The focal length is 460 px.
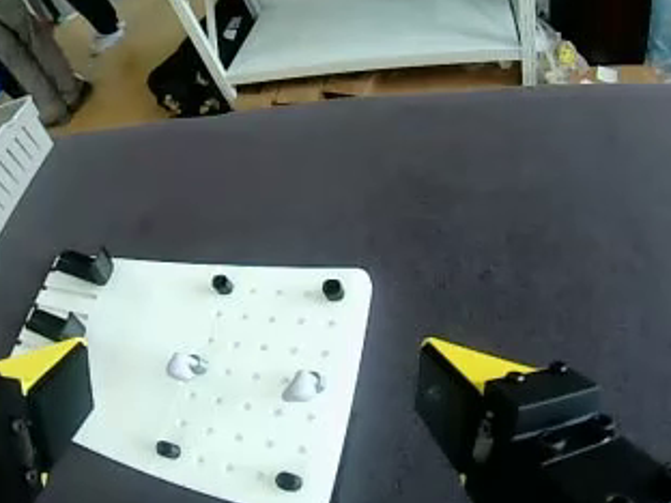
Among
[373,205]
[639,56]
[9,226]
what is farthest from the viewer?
[639,56]

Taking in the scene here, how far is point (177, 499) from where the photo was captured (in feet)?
0.797

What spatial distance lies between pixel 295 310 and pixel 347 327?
0.124 ft

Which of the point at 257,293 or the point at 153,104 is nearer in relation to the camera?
the point at 257,293

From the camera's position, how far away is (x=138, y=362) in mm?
300

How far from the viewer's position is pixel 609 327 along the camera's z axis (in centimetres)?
23.6

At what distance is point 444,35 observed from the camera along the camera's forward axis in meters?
1.386

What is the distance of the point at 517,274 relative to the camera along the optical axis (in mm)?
273

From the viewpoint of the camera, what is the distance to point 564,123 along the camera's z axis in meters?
0.323

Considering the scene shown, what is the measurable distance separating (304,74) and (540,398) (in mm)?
1601

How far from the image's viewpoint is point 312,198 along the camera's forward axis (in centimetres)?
35.1

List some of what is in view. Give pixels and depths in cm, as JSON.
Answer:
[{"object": "board", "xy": [250, 312], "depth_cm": 30.3}]

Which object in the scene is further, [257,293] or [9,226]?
[9,226]

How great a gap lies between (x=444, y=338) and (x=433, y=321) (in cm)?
1.4

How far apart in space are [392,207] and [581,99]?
194 millimetres

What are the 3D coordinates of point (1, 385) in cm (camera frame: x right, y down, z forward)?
(-5.7, 2.6, 6.2)

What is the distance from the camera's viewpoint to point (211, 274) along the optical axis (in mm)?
329

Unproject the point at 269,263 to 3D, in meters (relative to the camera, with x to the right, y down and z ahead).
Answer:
(-0.047, 0.009, 0.327)
